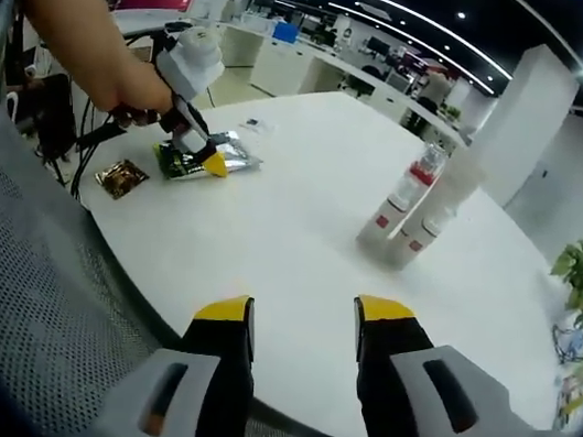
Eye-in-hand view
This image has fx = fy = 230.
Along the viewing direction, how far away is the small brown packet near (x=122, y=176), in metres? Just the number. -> 0.252
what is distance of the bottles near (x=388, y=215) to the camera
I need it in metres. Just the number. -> 0.284
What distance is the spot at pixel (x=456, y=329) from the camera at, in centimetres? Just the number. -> 26.0
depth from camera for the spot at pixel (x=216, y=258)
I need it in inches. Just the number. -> 9.3
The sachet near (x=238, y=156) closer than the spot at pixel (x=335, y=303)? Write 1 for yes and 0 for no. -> 0
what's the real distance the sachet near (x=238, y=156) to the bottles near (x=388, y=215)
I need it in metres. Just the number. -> 0.240
